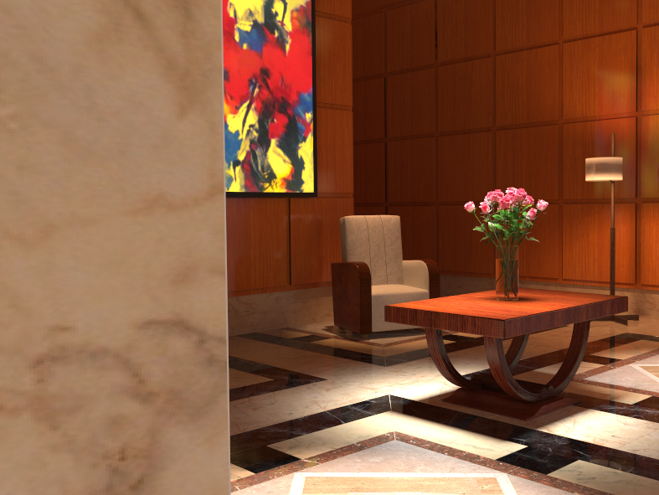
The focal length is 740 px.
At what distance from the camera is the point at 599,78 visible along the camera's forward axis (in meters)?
7.10

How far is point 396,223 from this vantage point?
21.1ft

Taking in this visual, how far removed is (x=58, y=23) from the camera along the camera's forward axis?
0.79 feet

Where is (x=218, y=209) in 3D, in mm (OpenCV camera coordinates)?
(-43, -15, 286)

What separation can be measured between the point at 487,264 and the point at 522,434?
16.1ft

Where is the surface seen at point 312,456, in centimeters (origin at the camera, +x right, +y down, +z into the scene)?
(-7, 87, 310)

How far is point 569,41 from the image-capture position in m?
7.33

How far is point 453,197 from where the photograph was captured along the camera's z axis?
8.47 metres

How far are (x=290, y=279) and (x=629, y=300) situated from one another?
10.7 feet

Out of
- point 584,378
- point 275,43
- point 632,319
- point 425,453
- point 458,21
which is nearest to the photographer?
point 425,453

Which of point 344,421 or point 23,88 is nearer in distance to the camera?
point 23,88

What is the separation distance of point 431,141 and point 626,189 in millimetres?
2440

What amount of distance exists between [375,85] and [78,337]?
30.5ft

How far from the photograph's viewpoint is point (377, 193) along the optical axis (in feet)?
30.7

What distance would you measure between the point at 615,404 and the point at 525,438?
2.64 ft

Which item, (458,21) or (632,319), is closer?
(632,319)

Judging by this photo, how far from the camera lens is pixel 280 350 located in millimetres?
5417

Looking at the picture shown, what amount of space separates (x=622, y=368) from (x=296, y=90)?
3401 mm

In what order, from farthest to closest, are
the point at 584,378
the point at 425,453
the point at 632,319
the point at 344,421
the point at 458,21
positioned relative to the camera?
the point at 458,21 → the point at 632,319 → the point at 584,378 → the point at 344,421 → the point at 425,453

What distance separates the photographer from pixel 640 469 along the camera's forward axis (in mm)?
2902

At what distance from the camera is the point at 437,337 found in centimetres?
374

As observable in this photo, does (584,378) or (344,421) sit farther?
(584,378)

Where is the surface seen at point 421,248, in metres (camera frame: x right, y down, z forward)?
(1.10, 0.01, 8.85)
